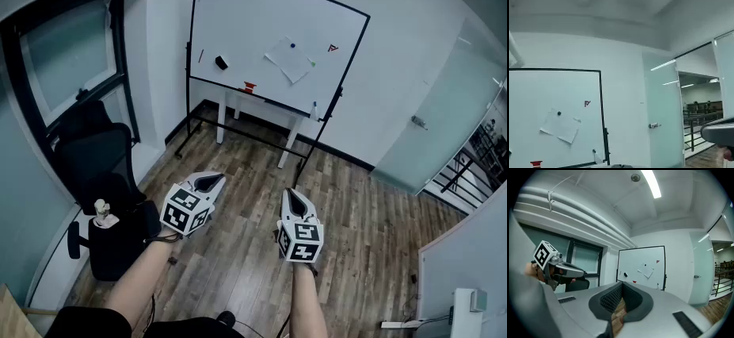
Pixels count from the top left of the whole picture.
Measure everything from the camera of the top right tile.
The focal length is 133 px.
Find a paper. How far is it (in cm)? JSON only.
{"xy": [560, 125], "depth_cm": 108.2}
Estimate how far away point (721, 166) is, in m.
2.15
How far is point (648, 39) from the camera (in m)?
2.60
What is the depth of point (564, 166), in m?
1.06
